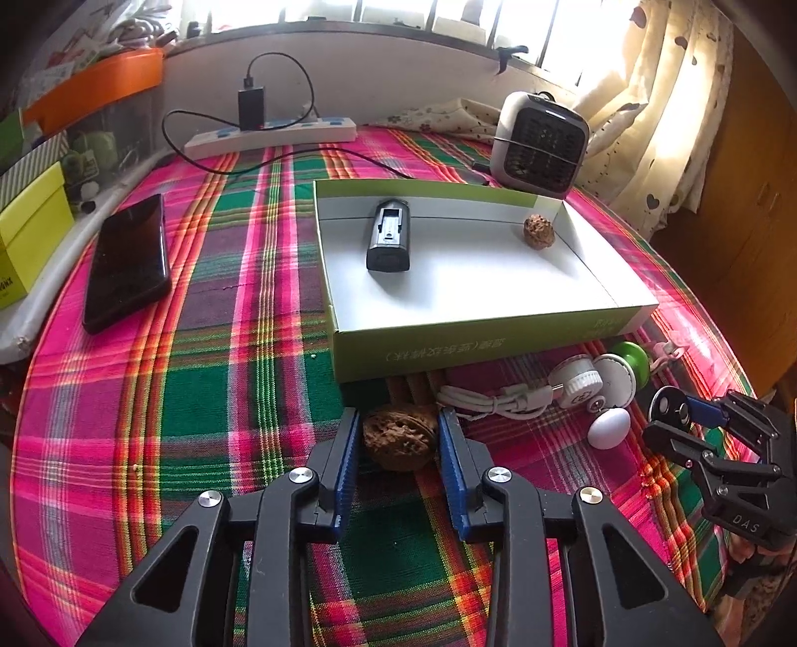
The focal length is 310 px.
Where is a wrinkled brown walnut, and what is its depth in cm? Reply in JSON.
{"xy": [399, 442], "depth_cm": 10.6}
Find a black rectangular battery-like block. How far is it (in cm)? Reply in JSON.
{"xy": [389, 242], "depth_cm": 17.7}
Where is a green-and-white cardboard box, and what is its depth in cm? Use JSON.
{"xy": [478, 344], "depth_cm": 14.0}
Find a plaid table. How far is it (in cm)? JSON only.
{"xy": [209, 398], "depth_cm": 12.3}
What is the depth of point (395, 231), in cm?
18.5
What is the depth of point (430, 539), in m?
0.101
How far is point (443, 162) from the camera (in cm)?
36.6
